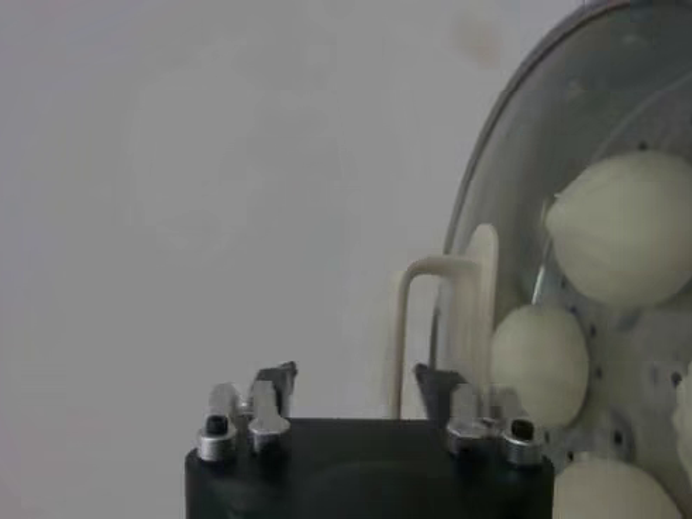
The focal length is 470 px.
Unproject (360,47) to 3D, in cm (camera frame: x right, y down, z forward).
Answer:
(1.6, -24.3, 53.2)

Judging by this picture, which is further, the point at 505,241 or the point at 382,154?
the point at 382,154

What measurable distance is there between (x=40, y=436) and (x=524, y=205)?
541mm

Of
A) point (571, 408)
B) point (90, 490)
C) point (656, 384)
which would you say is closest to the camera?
point (656, 384)

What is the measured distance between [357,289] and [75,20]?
17.46 inches

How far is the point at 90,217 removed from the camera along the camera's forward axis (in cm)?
51.2

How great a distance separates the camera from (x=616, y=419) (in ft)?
0.82

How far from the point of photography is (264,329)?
0.52 metres

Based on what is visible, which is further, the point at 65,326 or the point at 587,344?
the point at 65,326

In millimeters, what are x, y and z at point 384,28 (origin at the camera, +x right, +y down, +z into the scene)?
(44, -265, 533)

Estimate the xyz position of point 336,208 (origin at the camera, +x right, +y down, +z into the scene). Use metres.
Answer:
(-0.011, -0.058, 0.528)

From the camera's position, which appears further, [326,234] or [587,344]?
[326,234]

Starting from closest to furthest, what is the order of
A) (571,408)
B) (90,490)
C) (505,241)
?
(571,408) < (505,241) < (90,490)

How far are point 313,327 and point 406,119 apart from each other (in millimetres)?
260

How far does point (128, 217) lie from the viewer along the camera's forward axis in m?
0.52

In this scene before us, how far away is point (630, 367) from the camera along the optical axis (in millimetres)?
245

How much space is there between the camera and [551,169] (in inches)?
11.01

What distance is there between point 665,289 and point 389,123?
369 millimetres

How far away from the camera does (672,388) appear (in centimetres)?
21.7

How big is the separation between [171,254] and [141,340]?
0.10 metres

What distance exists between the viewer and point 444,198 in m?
0.54

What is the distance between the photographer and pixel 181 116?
522 millimetres

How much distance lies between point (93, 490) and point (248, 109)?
45.3 centimetres
